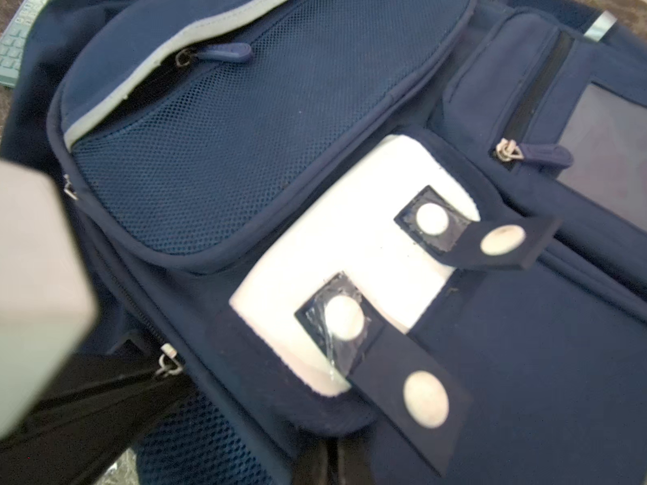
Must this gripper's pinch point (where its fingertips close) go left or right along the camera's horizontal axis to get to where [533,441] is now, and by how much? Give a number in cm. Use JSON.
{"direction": "right", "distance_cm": 7.7}

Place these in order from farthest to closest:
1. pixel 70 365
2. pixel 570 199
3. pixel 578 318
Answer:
pixel 570 199 → pixel 578 318 → pixel 70 365

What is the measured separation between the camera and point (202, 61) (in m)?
0.138

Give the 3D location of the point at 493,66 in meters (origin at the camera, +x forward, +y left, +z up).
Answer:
(0.159, -0.101, 0.097)

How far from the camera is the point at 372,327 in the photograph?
91mm

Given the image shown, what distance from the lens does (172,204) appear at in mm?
111

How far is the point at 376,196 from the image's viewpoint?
0.390 feet

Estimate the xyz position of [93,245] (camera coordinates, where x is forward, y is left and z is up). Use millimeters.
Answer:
(123, 103, -1)

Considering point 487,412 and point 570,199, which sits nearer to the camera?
point 487,412

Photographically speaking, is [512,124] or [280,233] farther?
[512,124]

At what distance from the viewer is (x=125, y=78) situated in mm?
125

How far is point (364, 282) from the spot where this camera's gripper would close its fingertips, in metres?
0.040

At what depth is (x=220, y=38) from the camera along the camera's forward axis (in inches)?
5.61

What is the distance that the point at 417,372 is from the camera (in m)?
0.086

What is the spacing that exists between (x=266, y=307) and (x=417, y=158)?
0.093 meters

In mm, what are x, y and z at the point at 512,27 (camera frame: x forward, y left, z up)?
(170, -120, 127)

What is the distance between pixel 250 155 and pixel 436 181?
84 millimetres

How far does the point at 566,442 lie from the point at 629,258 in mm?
80

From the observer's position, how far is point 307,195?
11.5 cm

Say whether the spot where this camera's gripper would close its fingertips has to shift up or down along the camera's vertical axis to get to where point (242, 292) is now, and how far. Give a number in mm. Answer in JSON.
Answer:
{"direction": "up", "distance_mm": 34}

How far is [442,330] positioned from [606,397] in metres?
0.068

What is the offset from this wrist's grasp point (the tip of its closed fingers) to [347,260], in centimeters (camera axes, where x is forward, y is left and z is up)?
(1.2, -0.8, 4.4)

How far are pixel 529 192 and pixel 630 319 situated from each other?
0.065m

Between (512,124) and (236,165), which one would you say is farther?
(512,124)

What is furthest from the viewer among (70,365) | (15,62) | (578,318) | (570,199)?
(15,62)

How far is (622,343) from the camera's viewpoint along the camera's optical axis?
0.109 meters

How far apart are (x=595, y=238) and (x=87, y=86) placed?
24.2 cm
